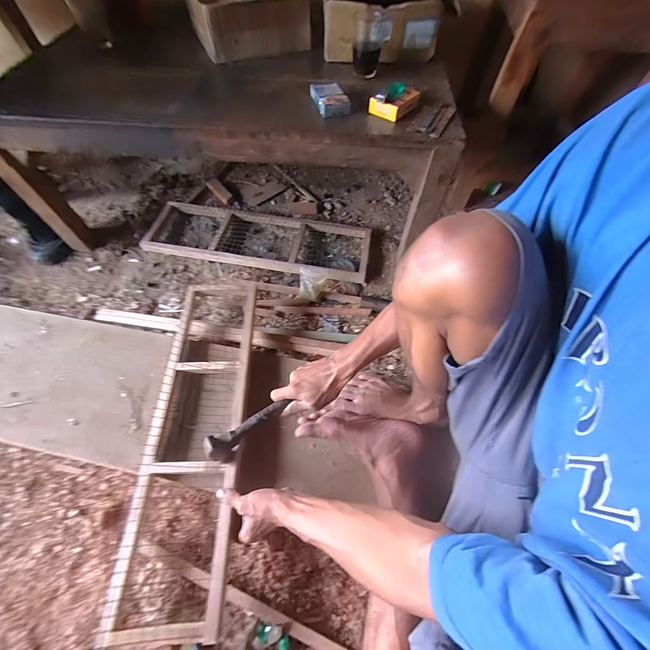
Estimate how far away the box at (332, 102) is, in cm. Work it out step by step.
Endpoints: (312, 100), (350, 100)
Real size ≈ 7.3 cm
Size in pixels = 350 - 312 = 38 px
Focal length ≈ 310 px
Depth = focal length · real size / size in pixels = 310 · 7.3 / 38 = 59.6 cm
